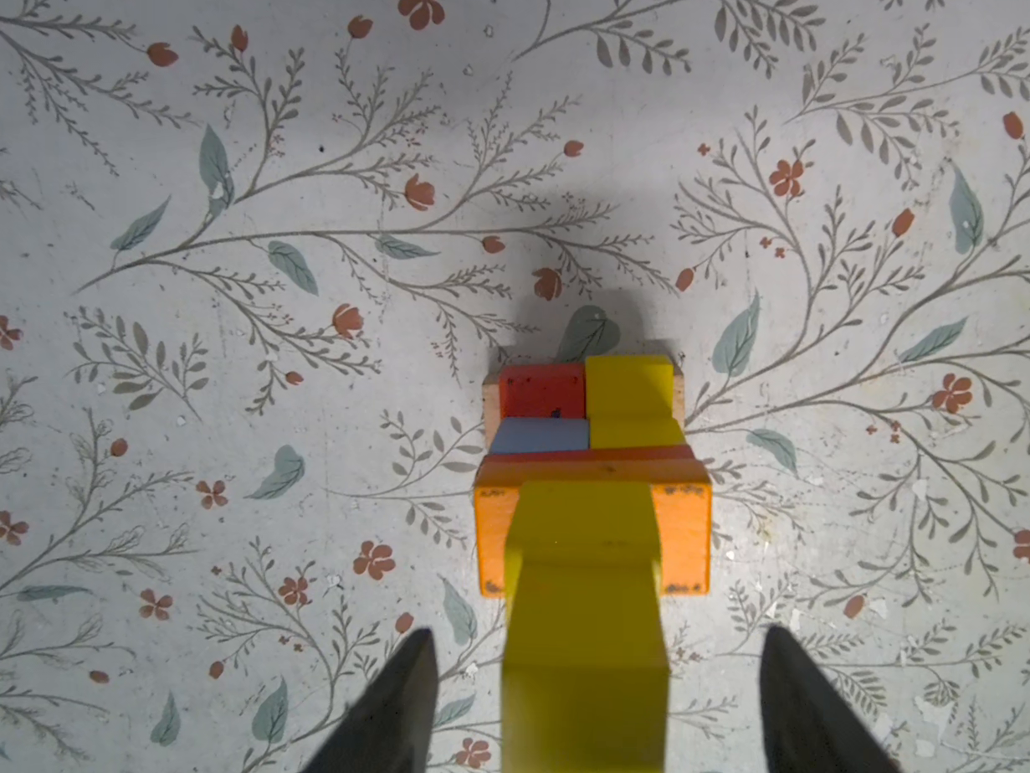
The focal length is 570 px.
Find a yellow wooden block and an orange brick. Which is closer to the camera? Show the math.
Yellow wooden block: pixel (626, 386), depth ≈ 19.3 cm
Orange brick: pixel (676, 476), depth ≈ 14.0 cm
Comparison: 14.0 < 19.3
Closer: orange brick
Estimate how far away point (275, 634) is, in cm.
23.9
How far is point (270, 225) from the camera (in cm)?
20.9
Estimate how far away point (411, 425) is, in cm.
22.4
